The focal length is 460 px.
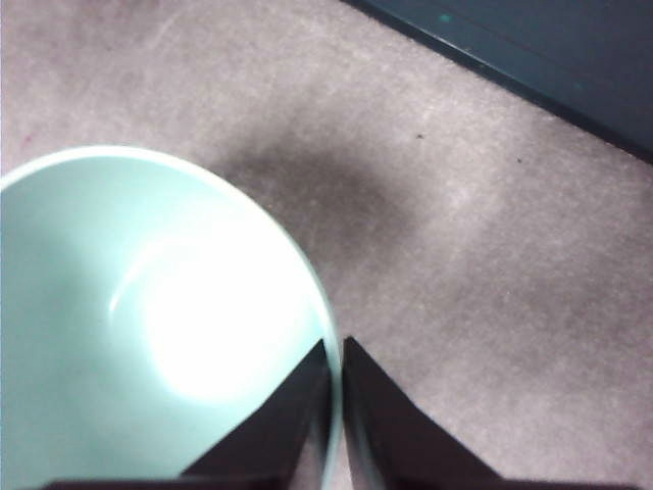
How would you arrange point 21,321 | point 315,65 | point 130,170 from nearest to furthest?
point 130,170
point 21,321
point 315,65

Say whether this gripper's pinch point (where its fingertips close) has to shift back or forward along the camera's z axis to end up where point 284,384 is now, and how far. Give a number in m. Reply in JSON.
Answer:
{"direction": "back", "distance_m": 0.027}

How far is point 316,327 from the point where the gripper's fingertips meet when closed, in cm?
1.6

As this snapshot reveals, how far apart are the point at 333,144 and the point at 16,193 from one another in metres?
0.097

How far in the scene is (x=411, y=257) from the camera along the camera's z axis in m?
0.161

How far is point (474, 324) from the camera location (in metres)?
0.157

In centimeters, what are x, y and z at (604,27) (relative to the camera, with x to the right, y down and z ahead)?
(8.7, -7.0, 14.9)

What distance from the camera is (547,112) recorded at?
0.507 feet

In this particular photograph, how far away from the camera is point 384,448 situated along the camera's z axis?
73 millimetres

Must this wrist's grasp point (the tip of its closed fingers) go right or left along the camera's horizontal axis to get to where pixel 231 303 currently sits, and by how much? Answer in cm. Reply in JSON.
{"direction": "left", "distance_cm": 3.7}

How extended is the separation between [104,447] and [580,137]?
18.4cm

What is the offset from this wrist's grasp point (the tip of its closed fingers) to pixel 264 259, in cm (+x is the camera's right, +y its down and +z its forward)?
(-2.4, -2.4, 2.8)

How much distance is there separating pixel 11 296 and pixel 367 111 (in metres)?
0.128

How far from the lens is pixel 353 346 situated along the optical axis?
114 millimetres

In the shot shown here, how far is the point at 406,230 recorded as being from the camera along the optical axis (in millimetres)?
162

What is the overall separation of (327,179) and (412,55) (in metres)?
0.053

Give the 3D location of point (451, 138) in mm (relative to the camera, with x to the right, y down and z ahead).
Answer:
(40, -37, 160)

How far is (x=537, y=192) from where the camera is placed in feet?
0.506

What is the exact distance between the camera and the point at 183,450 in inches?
6.01

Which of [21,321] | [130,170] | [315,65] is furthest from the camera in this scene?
[315,65]

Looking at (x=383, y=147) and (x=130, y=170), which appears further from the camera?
(x=383, y=147)

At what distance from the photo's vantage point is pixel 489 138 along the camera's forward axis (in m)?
0.157

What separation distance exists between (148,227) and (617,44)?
0.533ft

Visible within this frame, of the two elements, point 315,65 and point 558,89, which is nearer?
point 558,89

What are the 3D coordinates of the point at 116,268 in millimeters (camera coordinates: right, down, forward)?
(-74, 9, 157)

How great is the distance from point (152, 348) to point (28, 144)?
10.4 centimetres
